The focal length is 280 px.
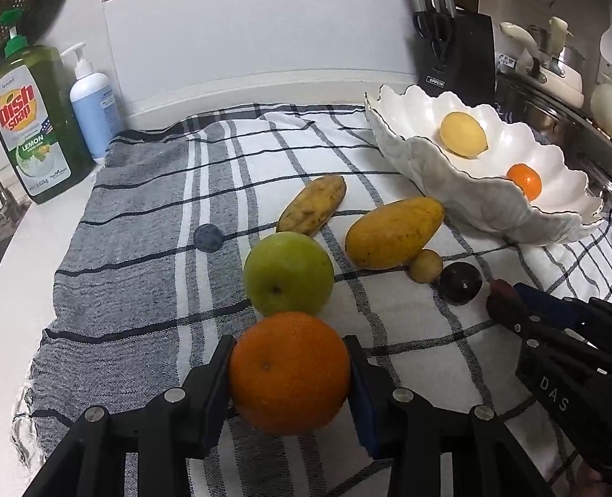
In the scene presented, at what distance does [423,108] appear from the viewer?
0.33 metres

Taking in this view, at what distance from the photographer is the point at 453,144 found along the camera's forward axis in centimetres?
30.3

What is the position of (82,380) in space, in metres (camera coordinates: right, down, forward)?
(-0.137, 0.079, 0.119)

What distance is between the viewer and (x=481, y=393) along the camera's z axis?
12.4cm

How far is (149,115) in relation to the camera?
1.148 feet

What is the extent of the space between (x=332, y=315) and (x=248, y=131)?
0.28 metres

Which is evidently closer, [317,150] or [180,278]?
[180,278]

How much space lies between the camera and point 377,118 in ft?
0.70

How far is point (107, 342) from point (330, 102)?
18.41 inches

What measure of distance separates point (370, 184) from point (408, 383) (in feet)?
0.61

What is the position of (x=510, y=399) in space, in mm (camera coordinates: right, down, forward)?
(126, 87, 118)

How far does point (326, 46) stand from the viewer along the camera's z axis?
1.261 ft

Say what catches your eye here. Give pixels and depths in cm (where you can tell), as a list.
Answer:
- dish soap bottle (39, 129)
- small tan fruit (425, 265): 17.0 cm
- knife block (457, 58): 33.6 cm
- cloth (131, 280): 17.5 cm
- green apple (288, 274): 13.3 cm
- blue pump bottle (92, 106): 25.2 cm

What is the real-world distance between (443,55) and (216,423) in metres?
0.54

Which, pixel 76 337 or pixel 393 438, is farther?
pixel 76 337

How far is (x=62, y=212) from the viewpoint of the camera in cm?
24.7

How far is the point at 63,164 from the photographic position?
0.26m

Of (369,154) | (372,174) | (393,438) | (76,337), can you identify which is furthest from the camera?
(369,154)
